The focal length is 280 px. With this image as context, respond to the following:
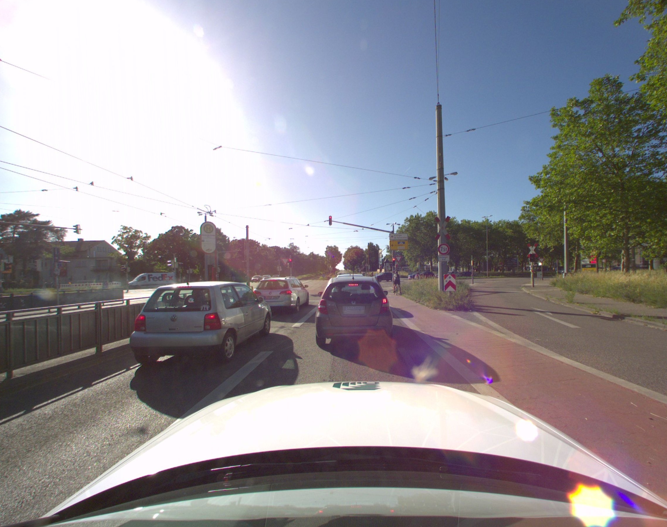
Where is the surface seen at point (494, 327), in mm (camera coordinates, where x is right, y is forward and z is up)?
(4568, 7685, -1794)

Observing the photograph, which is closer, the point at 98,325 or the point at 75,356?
the point at 75,356

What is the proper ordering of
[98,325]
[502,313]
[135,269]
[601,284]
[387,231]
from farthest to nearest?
1. [135,269]
2. [387,231]
3. [601,284]
4. [502,313]
5. [98,325]

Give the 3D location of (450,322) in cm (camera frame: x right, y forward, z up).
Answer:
(372, 869, -184)

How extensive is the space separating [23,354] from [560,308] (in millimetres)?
16167

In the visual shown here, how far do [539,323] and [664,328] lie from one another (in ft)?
9.67

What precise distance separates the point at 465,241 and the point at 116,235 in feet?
281

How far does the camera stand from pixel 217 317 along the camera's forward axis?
5.02 m

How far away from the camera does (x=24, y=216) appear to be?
229 feet

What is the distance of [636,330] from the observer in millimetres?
6988

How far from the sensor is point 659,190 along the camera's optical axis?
16.3 meters

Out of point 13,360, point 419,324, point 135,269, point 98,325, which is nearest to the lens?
point 13,360

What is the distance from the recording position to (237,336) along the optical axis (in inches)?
221

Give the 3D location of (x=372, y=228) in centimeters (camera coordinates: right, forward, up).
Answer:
(413, 2909, 352)

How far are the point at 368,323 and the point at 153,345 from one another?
3760 millimetres

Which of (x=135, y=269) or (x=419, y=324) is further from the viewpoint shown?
(x=135, y=269)

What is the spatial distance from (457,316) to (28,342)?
10.5 m

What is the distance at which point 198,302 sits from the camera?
5986 millimetres

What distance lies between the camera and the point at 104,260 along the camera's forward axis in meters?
69.9

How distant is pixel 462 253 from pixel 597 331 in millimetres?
75566

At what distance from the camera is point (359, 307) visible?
230 inches

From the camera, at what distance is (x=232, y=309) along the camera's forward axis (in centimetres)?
552

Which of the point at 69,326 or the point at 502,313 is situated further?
the point at 502,313
